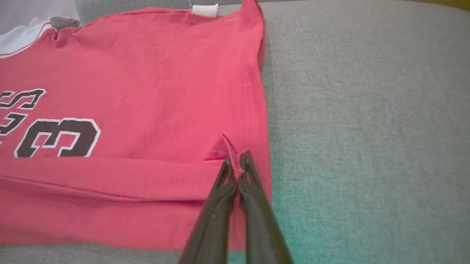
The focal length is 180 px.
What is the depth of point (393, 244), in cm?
11.3
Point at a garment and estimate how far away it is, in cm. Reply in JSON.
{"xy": [133, 103], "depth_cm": 15.3}
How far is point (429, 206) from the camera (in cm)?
11.7
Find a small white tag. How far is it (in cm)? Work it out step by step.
Position in the image: (203, 10)
Edges: (192, 10), (217, 10)
Size in the image = 217 - 192 = 25 px
Physical size ≈ 2.8 cm
Distance = focal length · physical size / size in the image = 180 · 2.8 / 25 = 20.2 cm
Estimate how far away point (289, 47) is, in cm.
17.3
